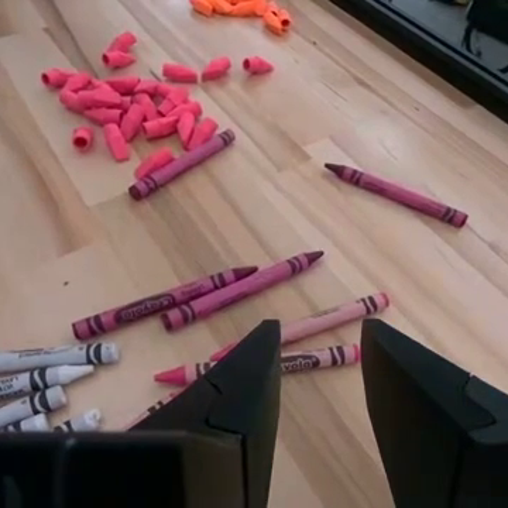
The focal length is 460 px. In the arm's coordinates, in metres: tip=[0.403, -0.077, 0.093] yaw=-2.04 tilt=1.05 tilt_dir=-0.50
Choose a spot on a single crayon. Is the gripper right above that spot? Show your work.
Single crayon: at (400, 194)
Where the gripper would land: (295, 456)
Offset right in the picture ≈ 0.065 m
Offset up in the picture ≈ 0.151 m
Picture right, in the arm's axes = (cos(yaw), sin(yaw)) = (cos(-2.04), sin(-2.04)) = (-0.452, -0.892)
Picture up, in the arm's axes = (-sin(yaw), cos(yaw)) = (0.892, -0.452)
Move = offset right × picture right + offset up × picture up = 0.065 × (-0.452, -0.892) + 0.151 × (0.892, -0.452) = (0.105, -0.126) m
New position = tip + move = (0.403, -0.077) + (0.105, -0.126) = (0.508, -0.203) m
Distance to move = √(0.105² + (-0.126)²) = 0.164 m
Lined up (within 0.02 m)? 0.164 ≥ 0.02, so no
